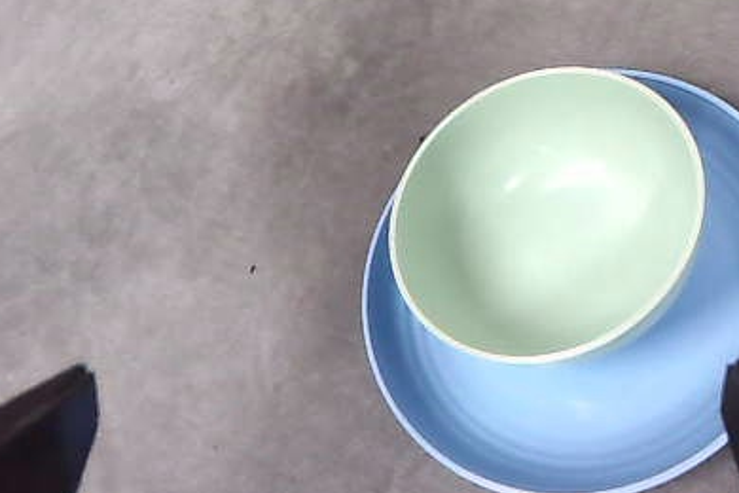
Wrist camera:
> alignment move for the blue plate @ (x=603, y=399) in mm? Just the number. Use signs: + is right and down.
82, 143
